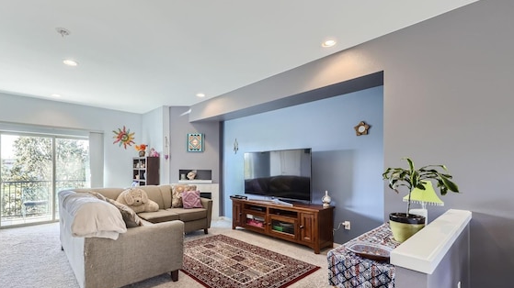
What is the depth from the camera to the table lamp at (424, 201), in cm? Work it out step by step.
Edges: (409, 196), (427, 224)
Actual size across the view ≈ 20.6 cm
Size in the image = √((427 - 409)² + (224 - 196)²) = 33 px
Focal length ≈ 250 px
Distance from the camera = focal length × actual size / size in the image = 250 × 20.6 / 33 = 156.1 cm
